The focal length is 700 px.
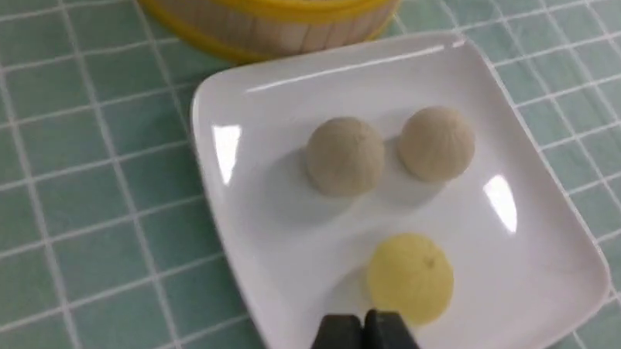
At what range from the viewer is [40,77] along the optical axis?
457 millimetres

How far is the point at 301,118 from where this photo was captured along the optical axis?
476 mm

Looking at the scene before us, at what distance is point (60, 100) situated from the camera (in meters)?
0.452

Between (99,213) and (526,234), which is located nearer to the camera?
(99,213)

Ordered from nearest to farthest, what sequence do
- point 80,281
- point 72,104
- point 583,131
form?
point 80,281 < point 72,104 < point 583,131

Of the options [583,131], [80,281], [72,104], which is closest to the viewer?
[80,281]

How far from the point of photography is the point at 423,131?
450mm

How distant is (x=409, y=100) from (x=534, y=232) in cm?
13.1

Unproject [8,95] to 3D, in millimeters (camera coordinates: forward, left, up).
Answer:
(445, 188, 49)

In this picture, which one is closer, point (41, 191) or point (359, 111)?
point (41, 191)

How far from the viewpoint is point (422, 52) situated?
1.729 feet

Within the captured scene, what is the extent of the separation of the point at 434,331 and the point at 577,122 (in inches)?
9.72

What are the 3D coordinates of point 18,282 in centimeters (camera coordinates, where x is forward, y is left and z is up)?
(38.7, 15.9, -5.9)

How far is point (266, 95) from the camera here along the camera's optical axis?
475 mm

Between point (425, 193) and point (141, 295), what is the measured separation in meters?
0.198

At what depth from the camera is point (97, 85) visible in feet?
1.526

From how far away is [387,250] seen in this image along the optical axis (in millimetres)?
406

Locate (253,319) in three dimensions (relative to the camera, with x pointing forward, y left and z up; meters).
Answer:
(0.387, 0.031, -0.081)

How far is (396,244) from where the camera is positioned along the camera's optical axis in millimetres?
407

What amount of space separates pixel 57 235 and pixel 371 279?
0.598 ft

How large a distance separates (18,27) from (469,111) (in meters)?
0.319

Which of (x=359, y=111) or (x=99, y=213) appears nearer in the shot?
(x=99, y=213)

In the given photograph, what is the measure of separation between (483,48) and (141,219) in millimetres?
326
